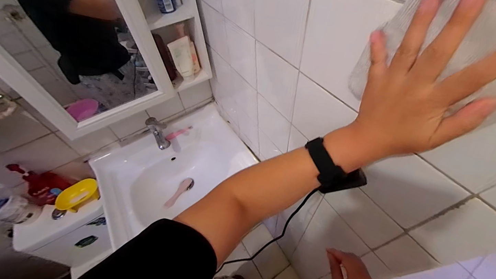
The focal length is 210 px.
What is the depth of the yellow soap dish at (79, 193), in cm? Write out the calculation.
Endpoints: (56, 209), (97, 183)
Actual size ≈ 20.2 cm
Size in pixels = √((97 − 56)² + (209 − 183)²) = 49 px
Depth = focal length × actual size / size in pixels = 210 × 20.2 / 49 = 86.6 cm
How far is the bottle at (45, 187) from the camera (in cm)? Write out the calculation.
Endpoints: (6, 165), (68, 187)
Actual size ≈ 25.6 cm
Size in pixels = √((68 − 6)² + (187 − 165)²) = 66 px
Depth = focal length × actual size / size in pixels = 210 × 25.6 / 66 = 81.5 cm
